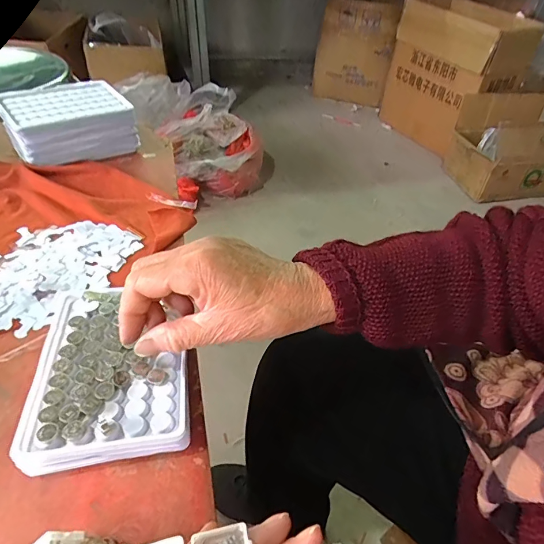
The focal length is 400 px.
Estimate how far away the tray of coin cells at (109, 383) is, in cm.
28.2
